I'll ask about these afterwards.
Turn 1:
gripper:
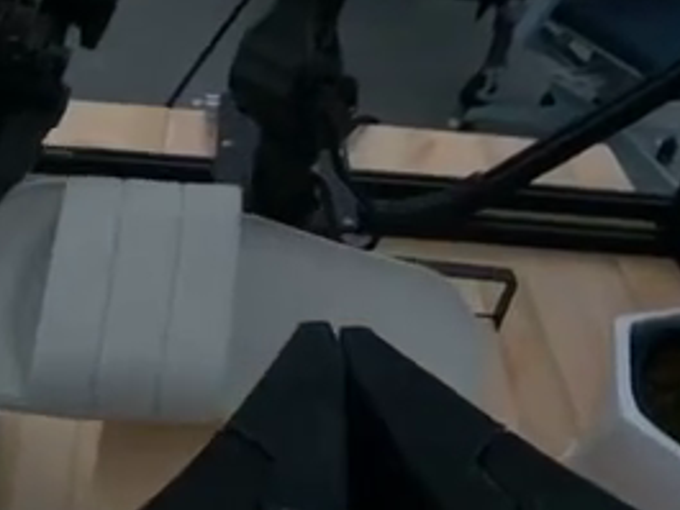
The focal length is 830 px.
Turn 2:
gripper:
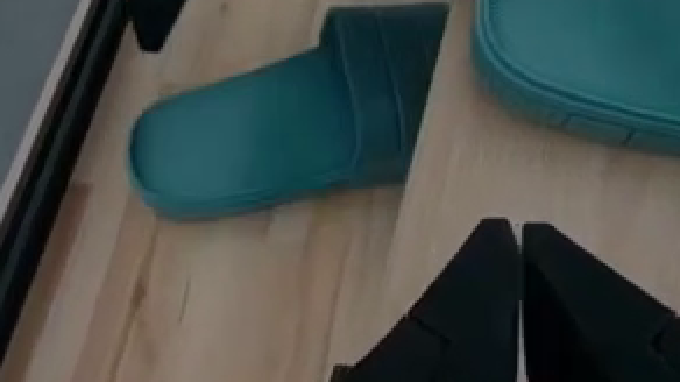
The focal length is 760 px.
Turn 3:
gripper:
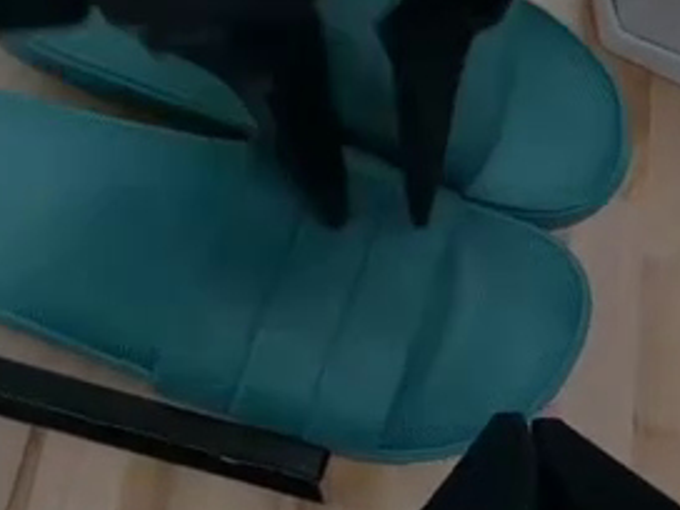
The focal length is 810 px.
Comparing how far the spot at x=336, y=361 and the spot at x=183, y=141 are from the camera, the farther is the spot at x=183, y=141.
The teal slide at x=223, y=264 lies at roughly 0.288 meters from the camera.
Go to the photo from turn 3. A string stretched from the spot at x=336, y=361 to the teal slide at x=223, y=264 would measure 0.054 meters.
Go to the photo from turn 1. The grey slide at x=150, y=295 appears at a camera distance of 0.324 meters.
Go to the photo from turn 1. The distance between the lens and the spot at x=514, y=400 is 0.624 meters.
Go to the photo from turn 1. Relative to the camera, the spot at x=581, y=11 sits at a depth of 2.189 meters.
